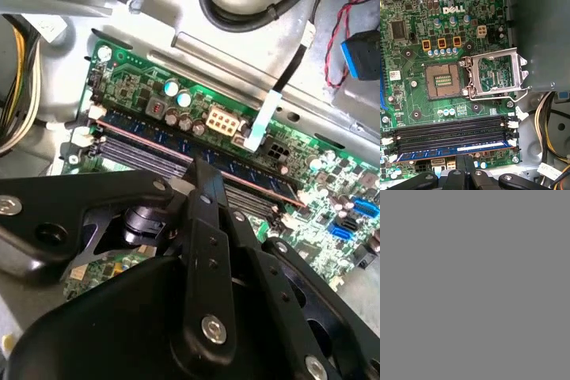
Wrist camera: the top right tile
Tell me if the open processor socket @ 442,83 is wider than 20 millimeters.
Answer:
Yes.
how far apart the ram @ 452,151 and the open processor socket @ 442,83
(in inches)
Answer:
Estimated: 3.2 inches.
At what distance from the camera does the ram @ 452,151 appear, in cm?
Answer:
Its depth is about 20.3 centimeters.
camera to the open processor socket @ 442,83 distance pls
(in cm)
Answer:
21.4 centimeters.
